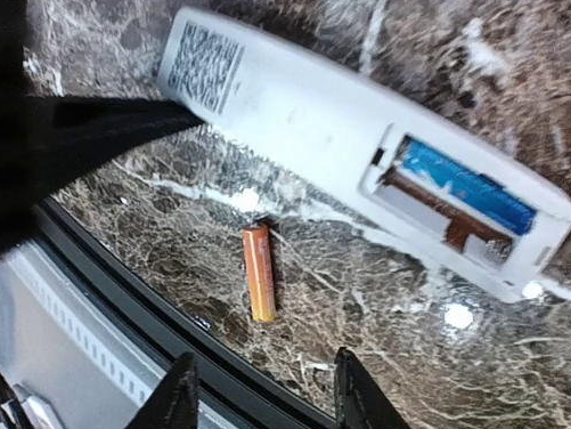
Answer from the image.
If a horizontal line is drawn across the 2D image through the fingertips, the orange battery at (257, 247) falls above it.
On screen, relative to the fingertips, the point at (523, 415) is lower.
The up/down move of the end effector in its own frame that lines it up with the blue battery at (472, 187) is 4cm up.
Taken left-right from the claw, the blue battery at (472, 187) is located 6cm to the right.
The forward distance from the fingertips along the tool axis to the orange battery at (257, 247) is 7cm.
